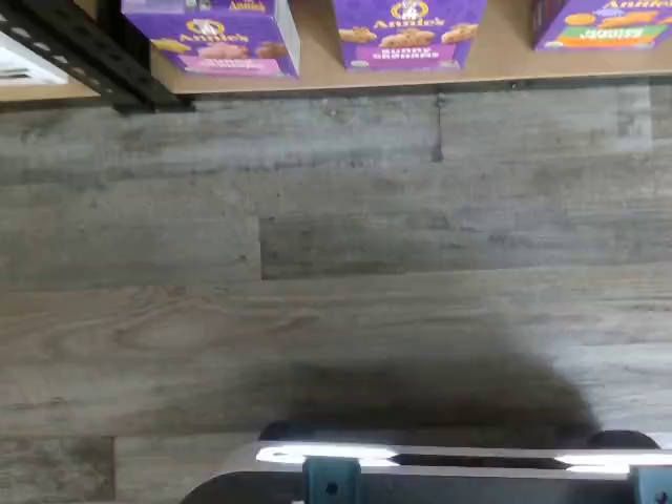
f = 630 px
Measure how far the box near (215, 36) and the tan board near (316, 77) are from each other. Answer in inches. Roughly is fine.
7in
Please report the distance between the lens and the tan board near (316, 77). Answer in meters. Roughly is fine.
0.76m
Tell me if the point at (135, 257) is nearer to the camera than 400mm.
No
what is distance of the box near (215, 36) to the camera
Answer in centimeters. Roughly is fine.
62cm
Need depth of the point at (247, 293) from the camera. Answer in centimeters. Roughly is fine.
83cm
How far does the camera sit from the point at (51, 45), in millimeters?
604mm
